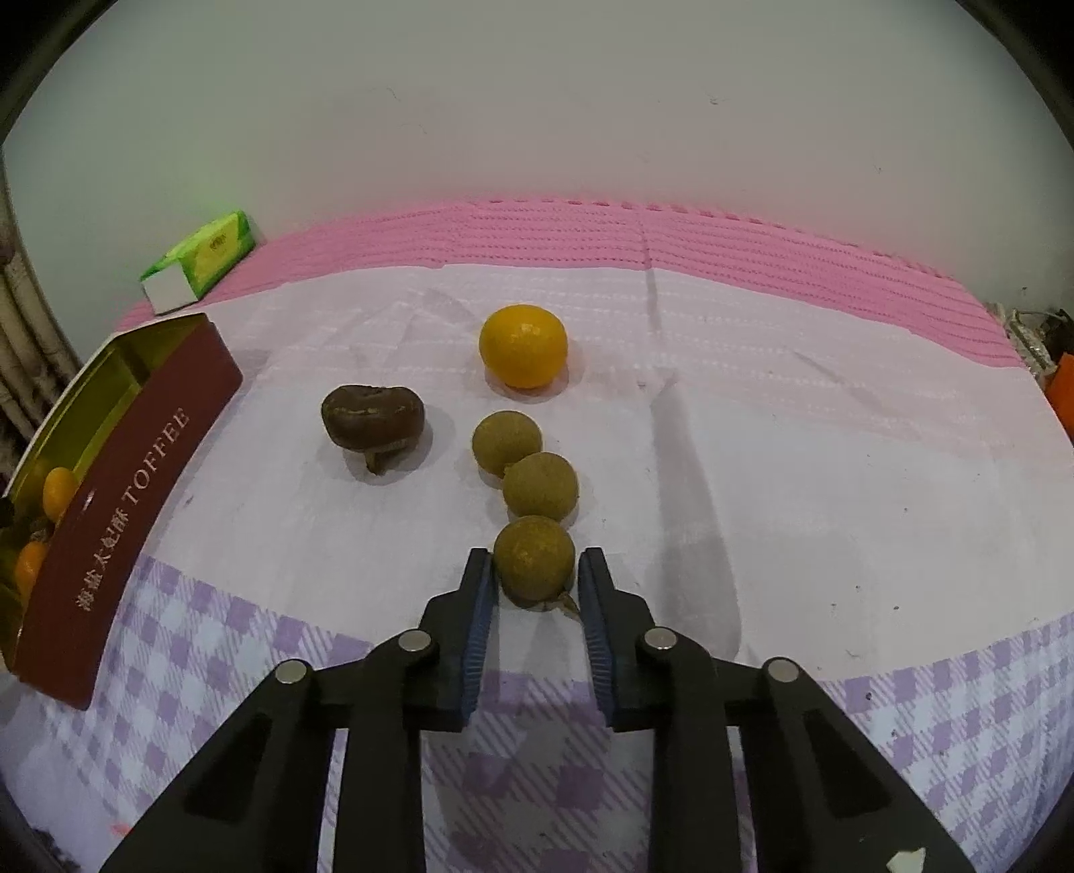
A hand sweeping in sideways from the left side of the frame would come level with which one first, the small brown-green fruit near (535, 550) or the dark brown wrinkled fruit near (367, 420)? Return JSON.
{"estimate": "the dark brown wrinkled fruit"}
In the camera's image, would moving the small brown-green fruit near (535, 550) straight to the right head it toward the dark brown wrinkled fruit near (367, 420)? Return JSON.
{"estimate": "no"}
